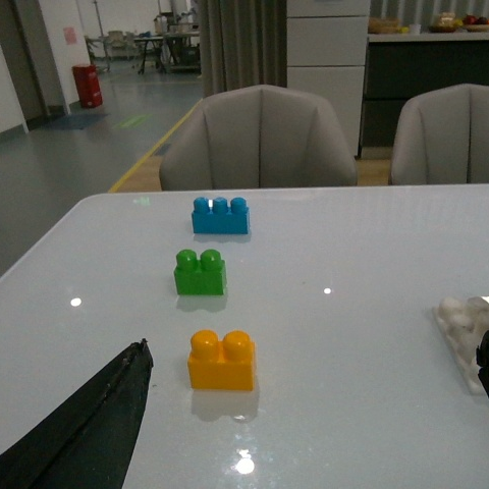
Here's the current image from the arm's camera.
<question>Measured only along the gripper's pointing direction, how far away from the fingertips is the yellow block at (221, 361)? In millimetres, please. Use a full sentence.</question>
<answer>The yellow block at (221, 361) lies ahead of the gripper tips, along the gripper axis, by 209 millimetres.</answer>
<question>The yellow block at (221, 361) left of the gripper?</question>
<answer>yes</answer>
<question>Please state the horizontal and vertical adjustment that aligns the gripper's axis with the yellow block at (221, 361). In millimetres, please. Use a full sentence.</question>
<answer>The in-plane displacement from the gripper axis to the yellow block at (221, 361) amounts to 52 millimetres left and 220 millimetres down.</answer>
